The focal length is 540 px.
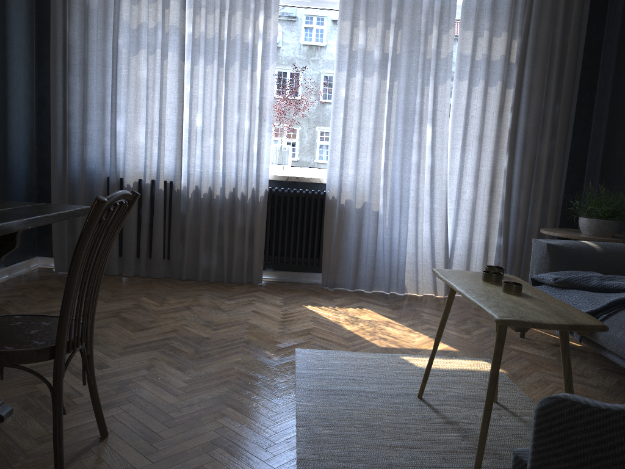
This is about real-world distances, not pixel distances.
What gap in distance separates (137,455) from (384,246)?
8.94ft

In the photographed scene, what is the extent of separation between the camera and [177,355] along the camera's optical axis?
100 inches

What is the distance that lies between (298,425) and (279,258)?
7.55 ft

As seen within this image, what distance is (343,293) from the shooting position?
4.04 meters

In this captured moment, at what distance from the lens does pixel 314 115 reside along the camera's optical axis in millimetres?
4375

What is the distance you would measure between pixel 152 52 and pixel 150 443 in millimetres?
3015

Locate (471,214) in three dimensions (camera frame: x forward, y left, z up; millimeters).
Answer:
(4136, -1215, 218)

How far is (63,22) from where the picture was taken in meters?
3.84

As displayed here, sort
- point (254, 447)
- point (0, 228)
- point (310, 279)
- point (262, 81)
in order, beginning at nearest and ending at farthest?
1. point (0, 228)
2. point (254, 447)
3. point (262, 81)
4. point (310, 279)

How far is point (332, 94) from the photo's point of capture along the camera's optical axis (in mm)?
3997

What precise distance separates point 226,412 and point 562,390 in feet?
4.94

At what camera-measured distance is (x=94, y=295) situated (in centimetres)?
161

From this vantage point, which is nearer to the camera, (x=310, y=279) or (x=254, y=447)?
(x=254, y=447)

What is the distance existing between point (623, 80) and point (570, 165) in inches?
27.7

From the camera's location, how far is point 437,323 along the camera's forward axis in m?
3.40

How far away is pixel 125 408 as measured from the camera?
1.97m

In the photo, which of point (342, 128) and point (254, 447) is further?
point (342, 128)

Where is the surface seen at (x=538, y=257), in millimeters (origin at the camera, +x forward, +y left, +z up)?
(3074, -1284, -81)

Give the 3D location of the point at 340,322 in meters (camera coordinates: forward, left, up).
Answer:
(3.28, -0.17, -0.48)

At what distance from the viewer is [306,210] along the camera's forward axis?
13.5 ft

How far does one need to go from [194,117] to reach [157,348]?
193 centimetres

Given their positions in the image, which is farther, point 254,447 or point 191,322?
point 191,322

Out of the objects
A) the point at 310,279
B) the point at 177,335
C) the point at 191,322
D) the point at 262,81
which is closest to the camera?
the point at 177,335
